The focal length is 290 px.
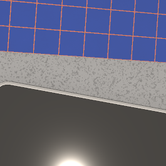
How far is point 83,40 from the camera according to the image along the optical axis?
22.5cm

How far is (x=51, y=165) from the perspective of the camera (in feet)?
0.73

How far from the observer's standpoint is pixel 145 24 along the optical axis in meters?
0.23

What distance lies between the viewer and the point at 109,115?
22.6cm

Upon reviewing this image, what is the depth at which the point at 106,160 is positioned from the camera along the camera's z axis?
22.8cm

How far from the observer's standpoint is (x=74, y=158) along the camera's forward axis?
225 millimetres

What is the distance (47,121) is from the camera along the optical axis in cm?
21.9

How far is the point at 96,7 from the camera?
0.22 meters
